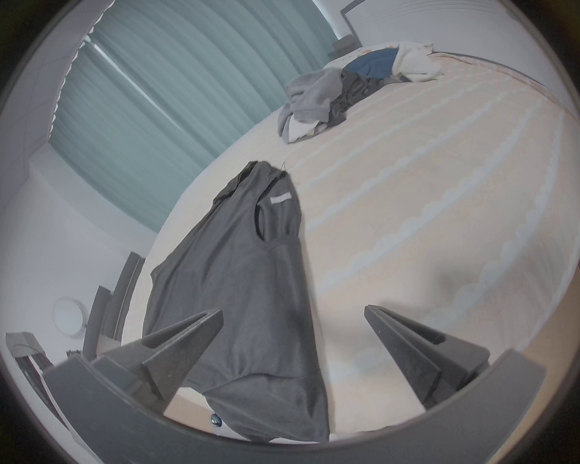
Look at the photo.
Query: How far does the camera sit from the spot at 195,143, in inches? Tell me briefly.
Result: The spot at 195,143 has a depth from the camera of 51.3 in.
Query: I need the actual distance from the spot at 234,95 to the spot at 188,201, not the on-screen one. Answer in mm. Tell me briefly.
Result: A string stretched from the spot at 234,95 to the spot at 188,201 would measure 1075 mm.
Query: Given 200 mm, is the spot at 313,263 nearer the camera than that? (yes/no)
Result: Yes
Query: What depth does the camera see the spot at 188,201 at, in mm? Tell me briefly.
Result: Measured from the camera, the spot at 188,201 is 785 mm away.
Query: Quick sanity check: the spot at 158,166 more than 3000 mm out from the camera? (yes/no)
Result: No
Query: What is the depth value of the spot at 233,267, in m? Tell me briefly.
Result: The spot at 233,267 sits 0.219 m from the camera.
